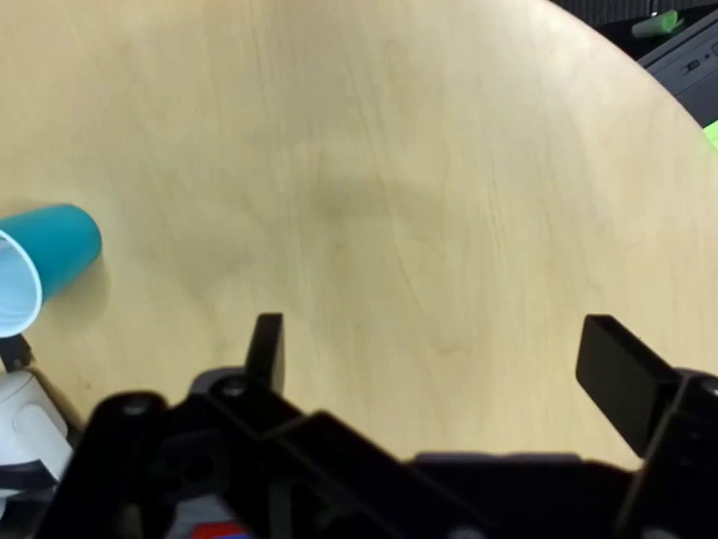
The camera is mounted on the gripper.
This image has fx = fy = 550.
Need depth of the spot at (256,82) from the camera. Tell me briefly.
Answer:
Maybe 44.6 cm.
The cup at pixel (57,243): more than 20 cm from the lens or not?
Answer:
Yes.
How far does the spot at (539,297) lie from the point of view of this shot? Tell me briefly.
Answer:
About 50.2 cm.
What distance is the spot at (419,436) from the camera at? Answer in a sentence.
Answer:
It's roughly 56.0 cm from the lens.
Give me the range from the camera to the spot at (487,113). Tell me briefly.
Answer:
Looks like 44.6 cm.
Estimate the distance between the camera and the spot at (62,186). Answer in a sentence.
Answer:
The depth is 49.4 cm.
